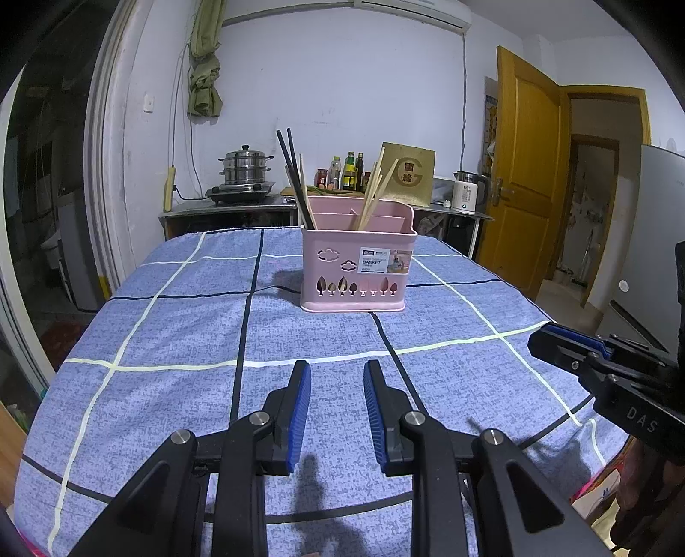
### What is the direct line distance between the point at (246, 225) and the table at (180, 343), in metres?
1.15 m

### What is the direct line distance between the point at (433, 203) and the point at (205, 163), in metres?
1.50 m

### What is the direct line distance between the point at (326, 383) and the point at (418, 199), in metres?
1.26 m

### What is the direct line distance between the point at (229, 407) and the point at (502, 220), in metres?
1.76 m

### The table at (180, 343) and the point at (229, 407): which of them is farther from the lens?
the table at (180, 343)

